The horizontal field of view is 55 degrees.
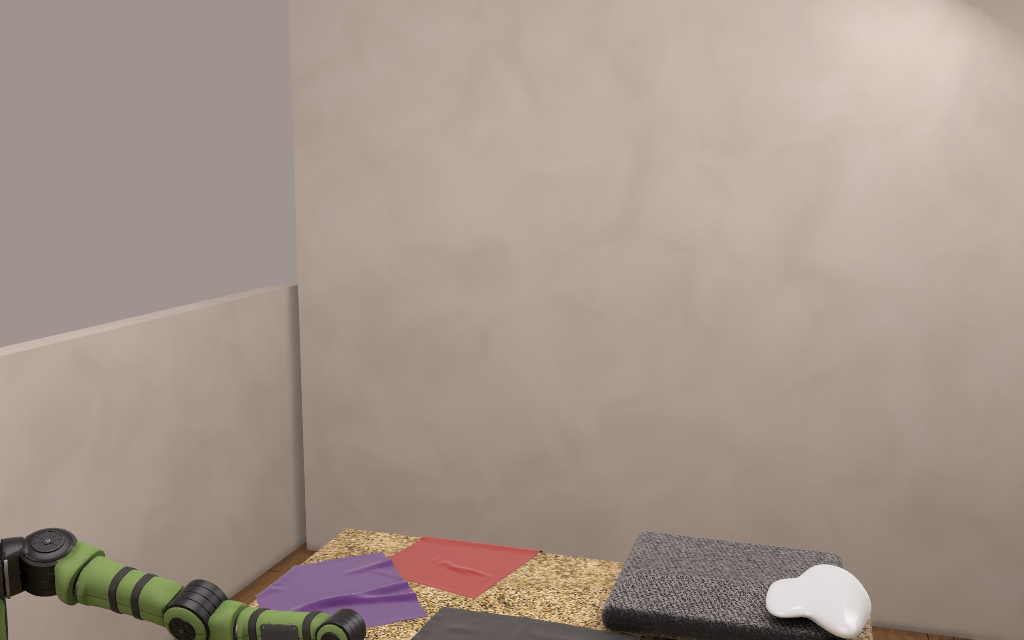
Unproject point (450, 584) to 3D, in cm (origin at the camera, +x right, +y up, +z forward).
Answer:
(-15.1, -65.1, 240.2)

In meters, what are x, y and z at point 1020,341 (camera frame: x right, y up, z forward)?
(1.779, -0.075, 3.413)

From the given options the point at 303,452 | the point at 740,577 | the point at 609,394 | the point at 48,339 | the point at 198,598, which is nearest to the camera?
the point at 198,598

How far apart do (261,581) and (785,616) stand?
265.8 cm

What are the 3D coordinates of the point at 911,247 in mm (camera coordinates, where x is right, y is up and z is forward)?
(1422, 258, 3471)

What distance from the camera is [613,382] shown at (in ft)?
12.719

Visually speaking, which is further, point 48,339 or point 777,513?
point 777,513

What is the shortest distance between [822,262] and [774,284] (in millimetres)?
188

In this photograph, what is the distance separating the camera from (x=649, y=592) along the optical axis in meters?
2.226

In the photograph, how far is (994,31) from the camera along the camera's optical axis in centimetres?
328.8

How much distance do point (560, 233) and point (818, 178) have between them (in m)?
0.986

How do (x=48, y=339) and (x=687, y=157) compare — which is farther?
(x=687, y=157)

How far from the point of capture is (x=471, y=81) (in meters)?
3.858

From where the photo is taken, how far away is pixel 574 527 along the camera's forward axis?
402.3 centimetres

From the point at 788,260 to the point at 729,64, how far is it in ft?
2.458

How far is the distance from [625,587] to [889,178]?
196.6cm

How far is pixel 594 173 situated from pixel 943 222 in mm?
1265

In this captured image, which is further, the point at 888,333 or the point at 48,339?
the point at 888,333

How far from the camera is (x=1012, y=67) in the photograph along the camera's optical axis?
3289 millimetres

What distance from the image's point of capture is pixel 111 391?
10.516 feet

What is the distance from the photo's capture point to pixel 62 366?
2989 millimetres

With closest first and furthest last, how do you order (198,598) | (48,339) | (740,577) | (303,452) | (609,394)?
(198,598) < (740,577) < (48,339) < (609,394) < (303,452)

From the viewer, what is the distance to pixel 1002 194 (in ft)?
11.018
